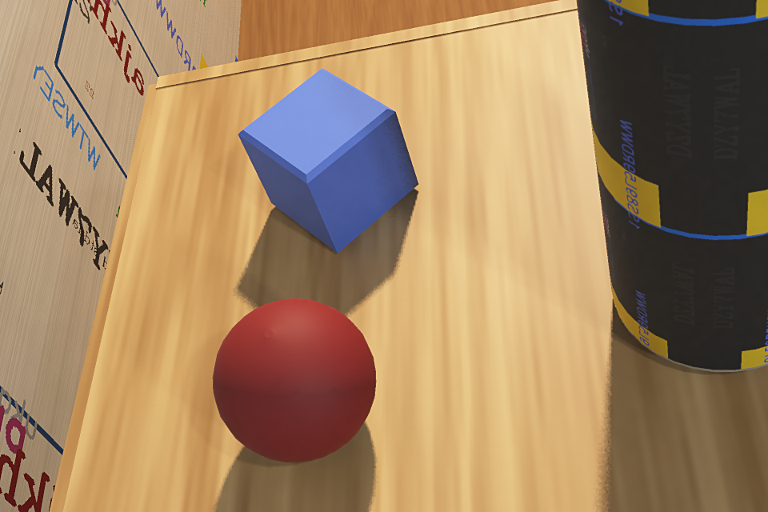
The surface at x=270, y=50 is farther from the camera than the ball at pixel x=294, y=380 by 78 cm.
Between the surface at x=286, y=91 and the surface at x=478, y=394, the one that comes first in depth is the surface at x=478, y=394.
Along the camera's viewing axis, the cube at pixel x=330, y=158 is 28 cm out.
The surface at x=187, y=417 lies at roughly 28 cm from the camera.
Seen from the camera, the surface at x=236, y=302 lies at a depth of 30 cm.
From the viewpoint of this photo, the surface at x=90, y=498 is 27 cm away.
